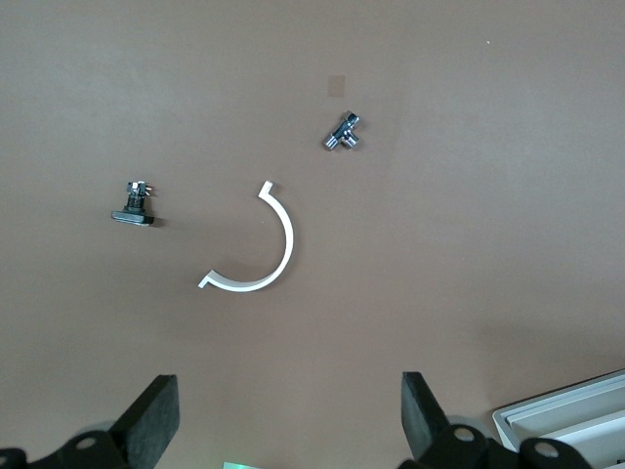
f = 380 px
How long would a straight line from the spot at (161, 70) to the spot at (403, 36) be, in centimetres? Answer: 35.0 cm
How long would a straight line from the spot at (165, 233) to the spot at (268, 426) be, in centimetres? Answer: 36.4 cm
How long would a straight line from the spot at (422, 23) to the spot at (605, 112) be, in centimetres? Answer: 28.4 cm
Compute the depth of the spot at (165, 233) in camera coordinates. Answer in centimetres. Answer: 58.9 cm
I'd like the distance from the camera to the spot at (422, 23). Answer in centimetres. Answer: 51.7 cm
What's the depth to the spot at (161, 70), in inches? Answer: 21.6 in
